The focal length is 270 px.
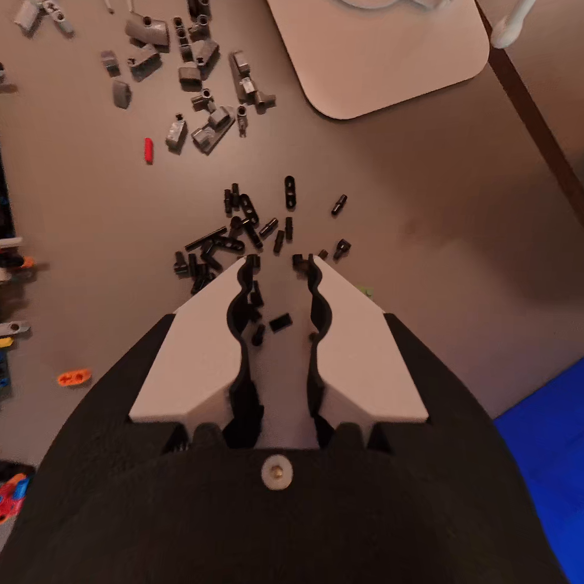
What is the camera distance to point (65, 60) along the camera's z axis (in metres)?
0.171

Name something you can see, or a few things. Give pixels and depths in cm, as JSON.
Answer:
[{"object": "blue bin", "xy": [558, 451], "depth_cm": 18.0}, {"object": "red pin", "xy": [148, 150], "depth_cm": 17.7}]

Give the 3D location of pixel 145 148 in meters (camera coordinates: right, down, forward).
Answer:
(-0.101, -0.099, 0.177)

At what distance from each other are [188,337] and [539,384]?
0.294 m

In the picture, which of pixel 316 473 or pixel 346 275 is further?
pixel 346 275

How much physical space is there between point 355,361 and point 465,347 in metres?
0.195

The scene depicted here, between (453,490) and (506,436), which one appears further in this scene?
(506,436)

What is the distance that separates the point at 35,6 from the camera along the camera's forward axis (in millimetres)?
162

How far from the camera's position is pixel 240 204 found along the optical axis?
0.629 ft

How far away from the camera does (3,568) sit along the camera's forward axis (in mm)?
41

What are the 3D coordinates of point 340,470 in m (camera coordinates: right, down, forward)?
(0.009, 0.032, 0.051)

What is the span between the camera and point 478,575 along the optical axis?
41 mm

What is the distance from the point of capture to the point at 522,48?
0.784ft

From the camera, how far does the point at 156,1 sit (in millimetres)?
182

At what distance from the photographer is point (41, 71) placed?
168mm

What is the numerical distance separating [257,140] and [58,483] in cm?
21.0

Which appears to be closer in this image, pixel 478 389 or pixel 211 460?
pixel 211 460

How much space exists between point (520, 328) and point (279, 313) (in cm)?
20.5
